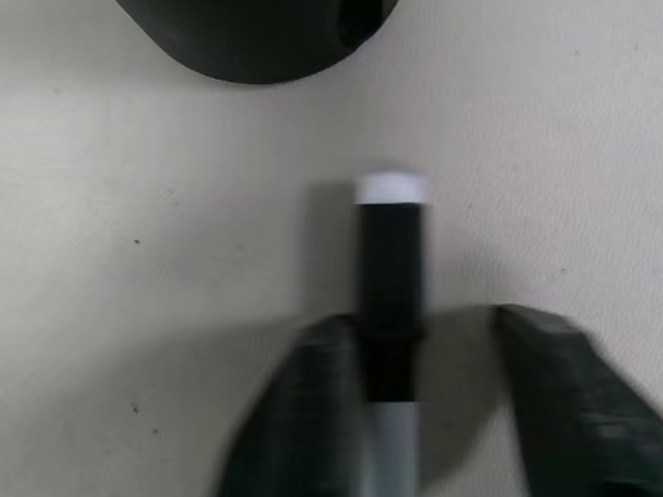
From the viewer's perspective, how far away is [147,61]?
0.126 meters

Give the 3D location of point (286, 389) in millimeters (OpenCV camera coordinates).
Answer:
(-6, 18, 75)

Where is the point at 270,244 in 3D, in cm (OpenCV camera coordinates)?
(-1.2, -0.1, 11.3)

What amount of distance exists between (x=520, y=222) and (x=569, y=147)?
1.8 centimetres

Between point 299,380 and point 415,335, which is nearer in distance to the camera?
point 299,380

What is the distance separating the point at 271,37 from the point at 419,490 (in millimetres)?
85

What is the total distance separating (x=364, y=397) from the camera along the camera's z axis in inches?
3.72

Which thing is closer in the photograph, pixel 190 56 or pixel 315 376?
pixel 315 376

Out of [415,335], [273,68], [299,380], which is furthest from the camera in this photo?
[273,68]

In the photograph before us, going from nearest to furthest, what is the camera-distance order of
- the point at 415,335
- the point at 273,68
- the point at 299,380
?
1. the point at 299,380
2. the point at 415,335
3. the point at 273,68

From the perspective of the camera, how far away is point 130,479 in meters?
0.109

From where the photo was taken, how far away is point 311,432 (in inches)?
2.68

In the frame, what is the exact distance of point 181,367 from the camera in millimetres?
111

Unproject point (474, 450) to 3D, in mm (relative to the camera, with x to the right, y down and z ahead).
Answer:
(25, 36, 101)

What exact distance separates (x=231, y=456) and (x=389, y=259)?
4.3cm

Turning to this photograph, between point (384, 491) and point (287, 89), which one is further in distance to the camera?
point (287, 89)

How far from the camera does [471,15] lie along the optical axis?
12.0 centimetres

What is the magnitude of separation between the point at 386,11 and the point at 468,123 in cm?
2.9

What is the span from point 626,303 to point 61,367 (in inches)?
4.24

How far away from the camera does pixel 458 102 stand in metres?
0.116

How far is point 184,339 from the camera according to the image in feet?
0.368

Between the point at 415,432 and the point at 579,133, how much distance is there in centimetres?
6.5

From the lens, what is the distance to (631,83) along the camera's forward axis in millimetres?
113
